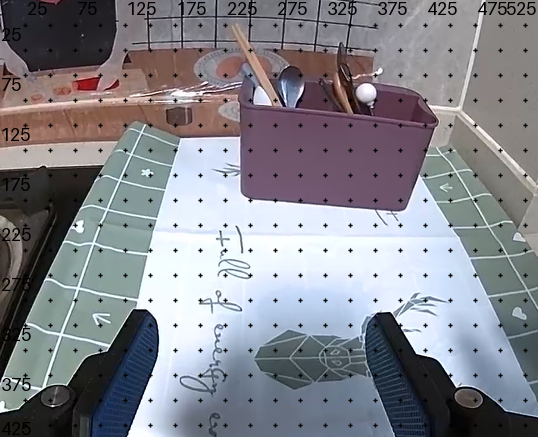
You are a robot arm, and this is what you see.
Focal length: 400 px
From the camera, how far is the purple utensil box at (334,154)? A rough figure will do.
0.37 m.

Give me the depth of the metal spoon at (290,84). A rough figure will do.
0.39 m.

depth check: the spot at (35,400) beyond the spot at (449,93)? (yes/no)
No.

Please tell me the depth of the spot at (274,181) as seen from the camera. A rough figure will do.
0.39 m.

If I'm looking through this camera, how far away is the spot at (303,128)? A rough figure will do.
0.35 m.

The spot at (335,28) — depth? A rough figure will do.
0.45 m.

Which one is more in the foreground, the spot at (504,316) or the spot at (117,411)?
The spot at (117,411).

